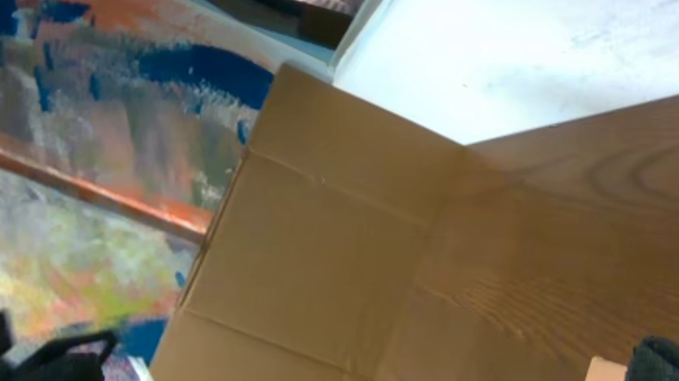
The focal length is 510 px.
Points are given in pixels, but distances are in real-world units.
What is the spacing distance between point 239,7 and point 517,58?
2.063 ft

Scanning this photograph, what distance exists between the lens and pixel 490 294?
0.85 meters

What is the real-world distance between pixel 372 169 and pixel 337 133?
117mm

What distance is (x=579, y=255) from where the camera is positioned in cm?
66.6

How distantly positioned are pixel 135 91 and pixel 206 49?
18.4 cm

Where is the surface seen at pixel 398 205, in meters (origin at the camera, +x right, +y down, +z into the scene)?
(0.142, 0.036, 1.213)

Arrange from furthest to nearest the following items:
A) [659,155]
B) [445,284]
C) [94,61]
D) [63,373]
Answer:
1. [94,61]
2. [445,284]
3. [659,155]
4. [63,373]

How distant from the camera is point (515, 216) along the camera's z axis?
86.9 centimetres

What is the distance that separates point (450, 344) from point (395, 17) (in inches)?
22.32

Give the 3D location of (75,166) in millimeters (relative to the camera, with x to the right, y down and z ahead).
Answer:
(-573, -52, 1103)

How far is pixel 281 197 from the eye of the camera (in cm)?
116.4

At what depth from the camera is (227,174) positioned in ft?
3.80

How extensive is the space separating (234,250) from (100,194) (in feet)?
1.04

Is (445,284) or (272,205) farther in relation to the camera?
(272,205)

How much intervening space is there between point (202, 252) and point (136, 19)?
533mm

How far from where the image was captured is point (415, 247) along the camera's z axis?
1.22m

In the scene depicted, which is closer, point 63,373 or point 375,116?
point 63,373

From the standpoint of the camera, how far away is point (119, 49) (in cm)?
111.7

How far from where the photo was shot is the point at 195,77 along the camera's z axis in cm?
114.5

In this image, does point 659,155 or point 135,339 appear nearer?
point 659,155

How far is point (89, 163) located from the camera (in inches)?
43.64

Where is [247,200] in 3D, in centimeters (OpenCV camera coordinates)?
(-20.8, 2.3, 115.2)

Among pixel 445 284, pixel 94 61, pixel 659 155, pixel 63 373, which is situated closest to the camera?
pixel 63 373
